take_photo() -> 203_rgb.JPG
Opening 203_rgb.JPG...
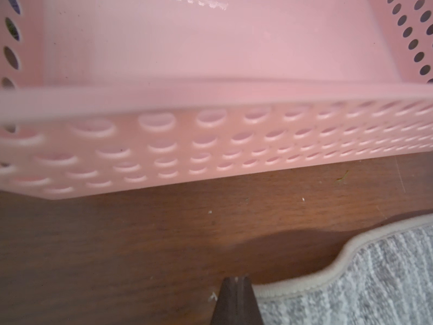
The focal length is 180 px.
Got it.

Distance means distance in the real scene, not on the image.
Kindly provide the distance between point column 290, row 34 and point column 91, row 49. approx. 165 mm
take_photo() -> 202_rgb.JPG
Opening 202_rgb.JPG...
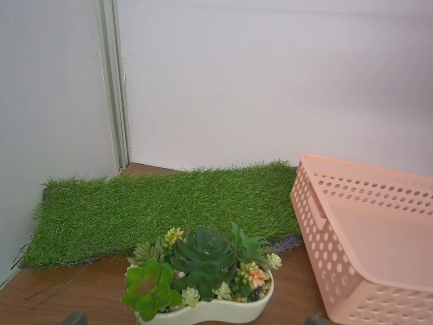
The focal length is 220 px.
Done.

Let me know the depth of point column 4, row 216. approx. 258 mm
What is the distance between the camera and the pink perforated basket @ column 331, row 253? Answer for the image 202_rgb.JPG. approx. 267 mm
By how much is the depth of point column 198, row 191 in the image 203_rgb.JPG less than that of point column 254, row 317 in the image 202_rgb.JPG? 117 mm
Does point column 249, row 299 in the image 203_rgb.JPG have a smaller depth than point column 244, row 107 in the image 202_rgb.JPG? yep
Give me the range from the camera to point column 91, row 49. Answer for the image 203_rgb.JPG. approx. 139 mm
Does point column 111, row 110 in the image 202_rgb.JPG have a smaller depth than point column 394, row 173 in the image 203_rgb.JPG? nope
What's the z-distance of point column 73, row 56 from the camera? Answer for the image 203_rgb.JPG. approx. 135 mm
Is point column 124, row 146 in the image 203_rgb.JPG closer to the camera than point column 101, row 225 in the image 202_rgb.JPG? yep
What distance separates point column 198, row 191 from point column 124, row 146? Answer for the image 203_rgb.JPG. approx. 67 mm
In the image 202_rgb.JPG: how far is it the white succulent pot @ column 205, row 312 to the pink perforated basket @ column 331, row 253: approx. 160 mm
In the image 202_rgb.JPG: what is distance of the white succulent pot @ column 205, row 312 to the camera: approx. 224 mm
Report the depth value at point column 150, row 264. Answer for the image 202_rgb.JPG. approx. 211 mm
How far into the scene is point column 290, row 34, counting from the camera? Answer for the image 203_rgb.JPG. approx. 175 mm
